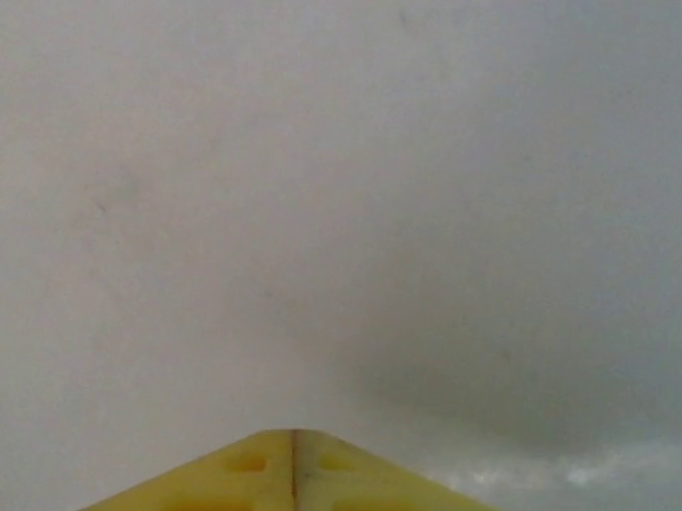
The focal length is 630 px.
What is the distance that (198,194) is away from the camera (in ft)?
0.341

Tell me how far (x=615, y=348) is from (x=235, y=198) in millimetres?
60

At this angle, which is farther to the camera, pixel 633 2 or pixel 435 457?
pixel 435 457

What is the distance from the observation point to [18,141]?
0.115 m

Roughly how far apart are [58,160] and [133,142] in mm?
19

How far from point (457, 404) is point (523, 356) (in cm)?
1.3

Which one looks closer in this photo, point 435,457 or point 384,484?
point 384,484

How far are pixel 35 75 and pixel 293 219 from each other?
0.055 meters

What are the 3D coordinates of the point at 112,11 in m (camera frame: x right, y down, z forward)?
(-0.037, -0.040, 0.099)

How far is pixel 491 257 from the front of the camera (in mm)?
90

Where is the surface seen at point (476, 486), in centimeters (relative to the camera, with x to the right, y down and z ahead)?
(2.1, 3.7, 10.3)

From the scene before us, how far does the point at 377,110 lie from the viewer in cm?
8.9

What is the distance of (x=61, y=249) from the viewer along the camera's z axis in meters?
0.119

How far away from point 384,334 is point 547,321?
0.024 m

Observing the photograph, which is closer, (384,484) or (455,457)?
(384,484)

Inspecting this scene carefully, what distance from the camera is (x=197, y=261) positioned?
0.108 meters

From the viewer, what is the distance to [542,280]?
89 mm

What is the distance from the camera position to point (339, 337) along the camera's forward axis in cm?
10.3

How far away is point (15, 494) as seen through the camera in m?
0.152

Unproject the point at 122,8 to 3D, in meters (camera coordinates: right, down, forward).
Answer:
(-0.035, -0.040, 0.098)

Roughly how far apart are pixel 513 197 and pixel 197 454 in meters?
0.079
